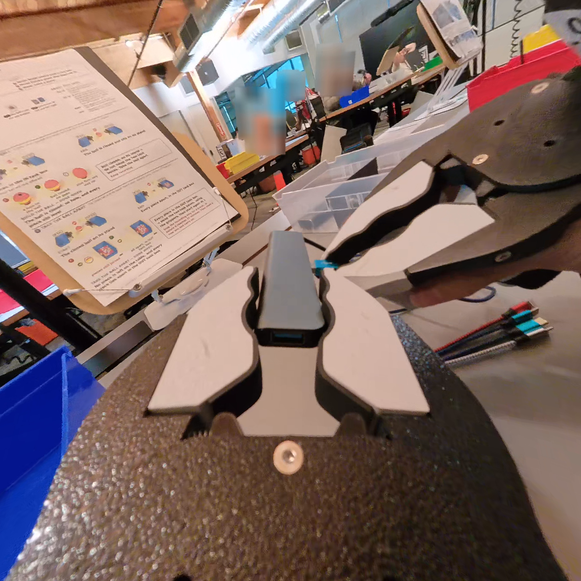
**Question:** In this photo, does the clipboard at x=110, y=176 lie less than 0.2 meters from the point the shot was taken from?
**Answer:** no

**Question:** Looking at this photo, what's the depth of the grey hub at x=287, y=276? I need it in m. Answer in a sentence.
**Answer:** The grey hub at x=287, y=276 lies at roughly 0.128 meters from the camera.

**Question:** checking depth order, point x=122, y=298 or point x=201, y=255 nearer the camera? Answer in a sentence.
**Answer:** Comparing how far point x=122, y=298 and point x=201, y=255 are from the camera, the nearer is point x=122, y=298.

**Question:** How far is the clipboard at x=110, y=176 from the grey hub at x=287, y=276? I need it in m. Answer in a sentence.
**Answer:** The vector from the clipboard at x=110, y=176 to the grey hub at x=287, y=276 has a length of 0.461 meters.

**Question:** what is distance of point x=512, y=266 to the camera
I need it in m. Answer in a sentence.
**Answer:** The z-distance from the camera to point x=512, y=266 is 0.115 meters.

